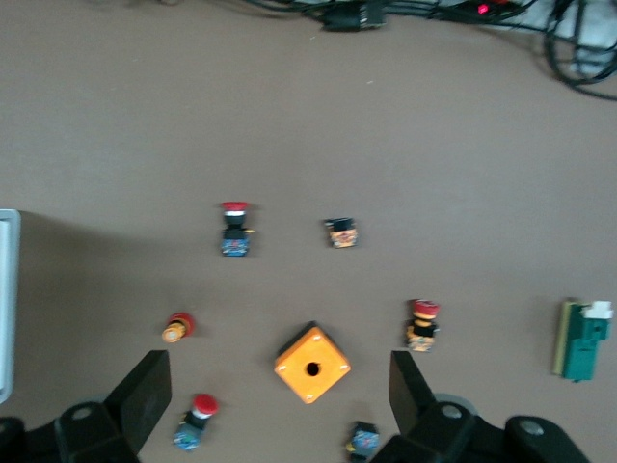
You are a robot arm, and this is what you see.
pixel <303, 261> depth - 0.571m
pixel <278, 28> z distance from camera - 0.540m
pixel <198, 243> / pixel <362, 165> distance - 0.274m
